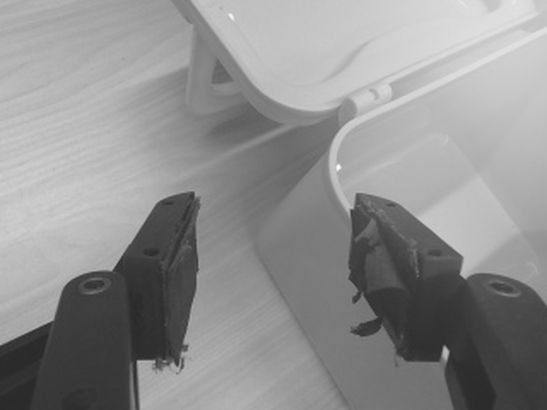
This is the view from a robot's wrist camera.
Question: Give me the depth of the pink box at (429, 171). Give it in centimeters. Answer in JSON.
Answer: {"value_cm": 31.2}

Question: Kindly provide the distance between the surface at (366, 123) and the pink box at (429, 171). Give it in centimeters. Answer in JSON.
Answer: {"value_cm": 18.4}

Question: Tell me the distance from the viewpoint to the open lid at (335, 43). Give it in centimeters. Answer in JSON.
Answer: {"value_cm": 19.9}

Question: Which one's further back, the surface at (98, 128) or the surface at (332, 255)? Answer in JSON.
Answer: {"value": "surface at (98, 128)"}

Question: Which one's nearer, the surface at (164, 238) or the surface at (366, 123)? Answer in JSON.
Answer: {"value": "surface at (164, 238)"}

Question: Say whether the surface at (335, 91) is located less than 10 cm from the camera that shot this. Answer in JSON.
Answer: {"value": false}

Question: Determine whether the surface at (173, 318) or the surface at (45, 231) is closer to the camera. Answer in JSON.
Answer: {"value": "surface at (173, 318)"}

